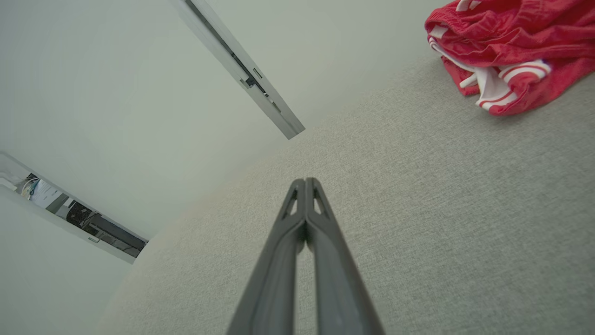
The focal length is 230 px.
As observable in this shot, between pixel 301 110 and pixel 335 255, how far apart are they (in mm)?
737

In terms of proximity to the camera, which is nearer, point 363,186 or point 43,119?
point 363,186

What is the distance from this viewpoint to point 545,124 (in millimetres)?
176

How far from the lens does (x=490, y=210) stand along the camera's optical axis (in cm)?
16.4

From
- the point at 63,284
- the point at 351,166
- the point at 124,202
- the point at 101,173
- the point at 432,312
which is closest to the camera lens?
the point at 432,312

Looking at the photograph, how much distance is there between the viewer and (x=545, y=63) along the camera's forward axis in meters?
0.185

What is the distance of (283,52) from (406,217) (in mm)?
615

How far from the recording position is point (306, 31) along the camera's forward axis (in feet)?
2.082

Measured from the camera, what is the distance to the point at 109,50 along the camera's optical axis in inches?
26.12

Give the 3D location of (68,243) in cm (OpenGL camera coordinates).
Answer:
(-82.7, -27.6, -79.2)

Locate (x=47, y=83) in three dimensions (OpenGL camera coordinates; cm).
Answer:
(-83.2, 28.0, -71.8)

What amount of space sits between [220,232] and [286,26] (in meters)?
0.564

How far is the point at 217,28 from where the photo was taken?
2.084ft

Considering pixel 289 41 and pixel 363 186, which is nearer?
pixel 363 186

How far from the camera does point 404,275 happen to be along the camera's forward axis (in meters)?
0.173

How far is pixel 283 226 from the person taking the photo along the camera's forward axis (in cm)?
7.9

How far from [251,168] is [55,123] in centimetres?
85.6
